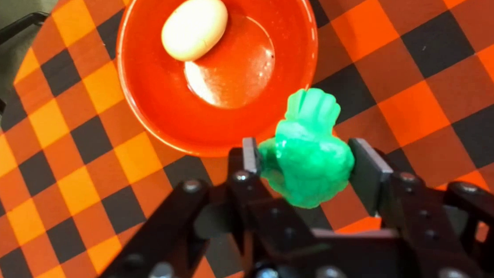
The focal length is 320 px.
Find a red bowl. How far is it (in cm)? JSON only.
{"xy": [207, 102], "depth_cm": 30.3}
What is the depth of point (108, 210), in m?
0.340
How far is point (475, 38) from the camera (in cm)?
24.9
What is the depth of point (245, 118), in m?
0.283
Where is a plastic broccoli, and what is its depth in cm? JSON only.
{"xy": [307, 156], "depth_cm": 14.3}
